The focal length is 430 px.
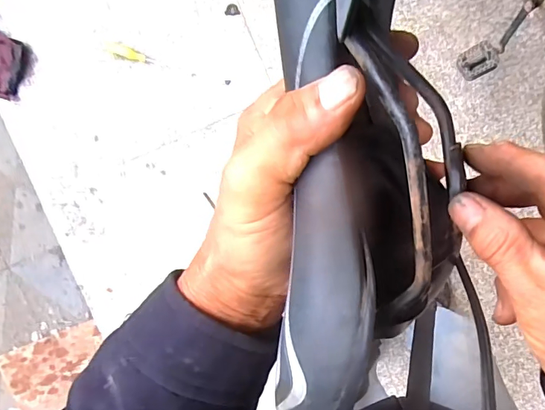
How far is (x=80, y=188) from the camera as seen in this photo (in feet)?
4.343

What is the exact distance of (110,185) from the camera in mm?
1336

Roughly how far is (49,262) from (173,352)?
1.421m

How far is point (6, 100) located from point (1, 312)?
0.650m

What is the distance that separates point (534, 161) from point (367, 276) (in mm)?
88

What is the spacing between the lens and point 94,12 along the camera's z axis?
1.325 metres

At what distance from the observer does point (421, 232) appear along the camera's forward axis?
0.161 metres

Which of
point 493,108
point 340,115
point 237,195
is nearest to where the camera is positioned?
point 340,115

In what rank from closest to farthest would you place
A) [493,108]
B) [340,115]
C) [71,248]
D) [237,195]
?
[340,115]
[237,195]
[493,108]
[71,248]

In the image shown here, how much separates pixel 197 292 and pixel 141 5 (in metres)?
1.285

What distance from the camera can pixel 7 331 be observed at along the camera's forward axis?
149.1 cm

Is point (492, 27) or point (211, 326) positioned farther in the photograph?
point (492, 27)

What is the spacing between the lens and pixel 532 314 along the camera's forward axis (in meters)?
0.157

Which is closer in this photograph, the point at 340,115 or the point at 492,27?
the point at 340,115

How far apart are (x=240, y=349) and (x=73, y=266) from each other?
124.1cm

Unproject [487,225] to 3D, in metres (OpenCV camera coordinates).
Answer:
(0.094, 0.008, 0.174)

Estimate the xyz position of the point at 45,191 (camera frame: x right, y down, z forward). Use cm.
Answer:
(-58.8, -2.2, 130.9)

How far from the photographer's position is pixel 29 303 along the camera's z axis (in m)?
1.488

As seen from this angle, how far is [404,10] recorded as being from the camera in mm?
1165

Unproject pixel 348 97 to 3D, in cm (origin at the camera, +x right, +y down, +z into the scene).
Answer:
(2.7, -3.6, 14.9)

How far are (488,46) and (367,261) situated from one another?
106.7cm

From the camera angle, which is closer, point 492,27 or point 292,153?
point 292,153

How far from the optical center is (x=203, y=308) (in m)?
0.208
